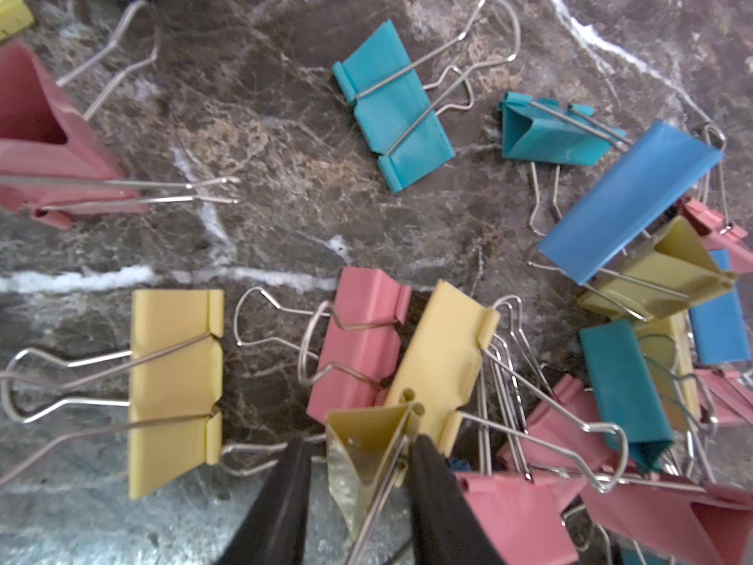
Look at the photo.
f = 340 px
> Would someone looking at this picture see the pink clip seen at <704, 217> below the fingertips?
No.
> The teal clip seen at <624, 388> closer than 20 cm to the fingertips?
Yes
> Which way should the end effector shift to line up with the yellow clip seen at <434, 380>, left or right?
The answer is right.
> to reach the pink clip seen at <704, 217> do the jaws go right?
Yes
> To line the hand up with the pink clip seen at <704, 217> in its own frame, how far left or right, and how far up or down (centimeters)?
It's 19.3 cm right and 2.7 cm up.
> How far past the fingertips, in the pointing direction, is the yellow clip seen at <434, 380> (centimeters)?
2.7 cm along the approach axis.
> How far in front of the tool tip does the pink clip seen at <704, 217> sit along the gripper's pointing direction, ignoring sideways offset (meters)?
0.117 m in the pointing direction.
